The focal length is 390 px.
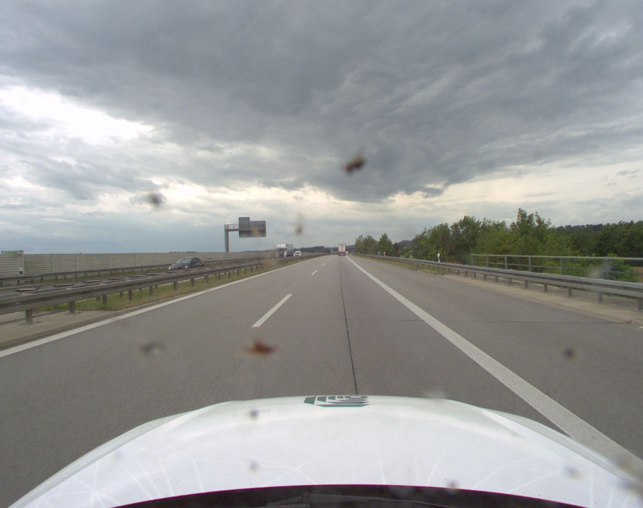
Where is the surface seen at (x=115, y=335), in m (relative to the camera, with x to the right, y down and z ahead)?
(-3.77, 1.47, 7.27)

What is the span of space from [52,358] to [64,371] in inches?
36.0

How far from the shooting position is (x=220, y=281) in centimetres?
2041

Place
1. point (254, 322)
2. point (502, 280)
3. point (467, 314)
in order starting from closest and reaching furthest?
1. point (254, 322)
2. point (467, 314)
3. point (502, 280)

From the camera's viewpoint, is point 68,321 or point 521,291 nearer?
point 68,321

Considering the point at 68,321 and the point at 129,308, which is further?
the point at 129,308

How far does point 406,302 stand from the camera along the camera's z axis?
11317 mm

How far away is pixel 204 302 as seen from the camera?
39.1ft

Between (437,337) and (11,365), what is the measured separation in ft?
20.8

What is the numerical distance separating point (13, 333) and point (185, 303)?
486cm

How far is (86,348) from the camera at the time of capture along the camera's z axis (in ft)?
20.8

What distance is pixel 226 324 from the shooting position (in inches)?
322

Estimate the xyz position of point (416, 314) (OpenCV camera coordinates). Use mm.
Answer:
(2256, 1398, 9220)

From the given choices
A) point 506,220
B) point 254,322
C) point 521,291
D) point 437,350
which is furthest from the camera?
point 506,220

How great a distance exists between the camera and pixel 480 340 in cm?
644

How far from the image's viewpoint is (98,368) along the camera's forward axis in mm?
5292

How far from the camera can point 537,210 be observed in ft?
96.2

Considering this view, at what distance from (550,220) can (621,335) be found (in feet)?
82.6

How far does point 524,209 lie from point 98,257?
38567 mm

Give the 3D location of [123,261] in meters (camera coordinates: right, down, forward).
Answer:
(-21.44, 0.77, 42.85)

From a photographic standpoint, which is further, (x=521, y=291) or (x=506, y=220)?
(x=506, y=220)

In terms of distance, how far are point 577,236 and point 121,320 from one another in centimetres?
2675

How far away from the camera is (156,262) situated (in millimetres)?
50432
